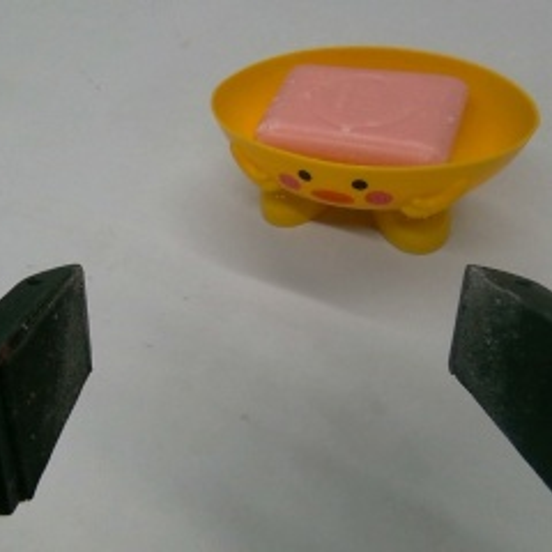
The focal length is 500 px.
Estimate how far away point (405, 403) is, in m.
0.18
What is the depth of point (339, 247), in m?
0.23
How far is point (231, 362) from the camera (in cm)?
20.6
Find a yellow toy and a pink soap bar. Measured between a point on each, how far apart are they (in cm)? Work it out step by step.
Yellow toy: at (408, 194), depth ~ 18.3 cm
Pink soap bar: at (350, 116), depth ~ 19.5 cm
Gap across the image ~ 3.7 cm
Depth gap = 19.5 - 18.3 = 1.2 cm
Distance = sqrt(gap across the image**2 + depth gap**2) = sqrt(3.7**2 + 1.2**2) = 3.9 cm
